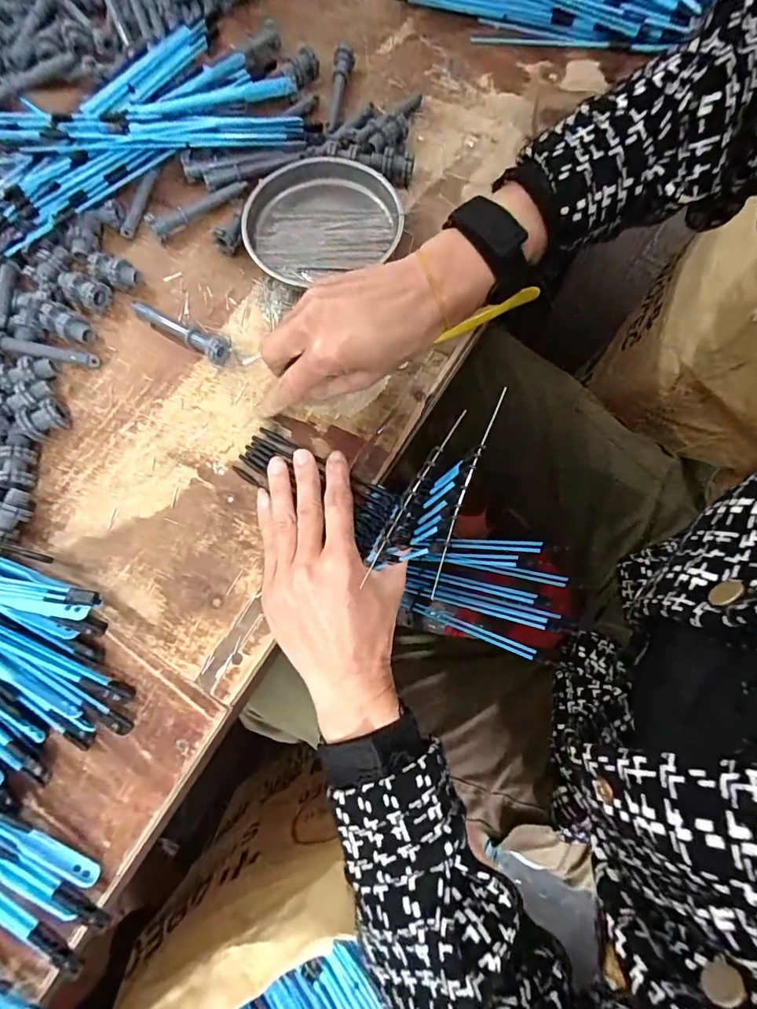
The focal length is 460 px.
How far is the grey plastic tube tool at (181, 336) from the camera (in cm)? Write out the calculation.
Edges: (132, 302), (230, 357)
Real span parallel to the image plane ≈ 8.9 cm
Span in pixels = √((230 - 132)² + (357 - 302)²) = 112 px
Depth = focal length × real span / span in pixels = 460 × 8.9 / 112 = 36.6 cm
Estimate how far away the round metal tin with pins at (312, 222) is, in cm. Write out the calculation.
Edges: (240, 222), (404, 222)
Real span parallel to the image plane ≈ 14.2 cm
Span in pixels = 404 - 240 = 164 px
Depth = focal length × real span / span in pixels = 460 × 14.2 / 164 = 39.8 cm
